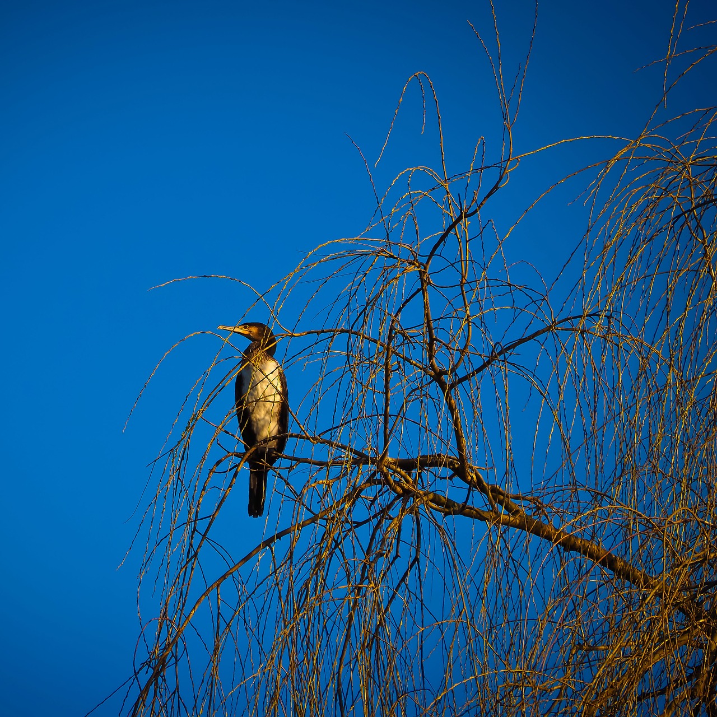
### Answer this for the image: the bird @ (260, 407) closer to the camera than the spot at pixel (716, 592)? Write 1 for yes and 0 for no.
0

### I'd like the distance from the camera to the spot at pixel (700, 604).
roughly 232.3 cm

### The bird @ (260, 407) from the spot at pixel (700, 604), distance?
roughly 194.4 cm

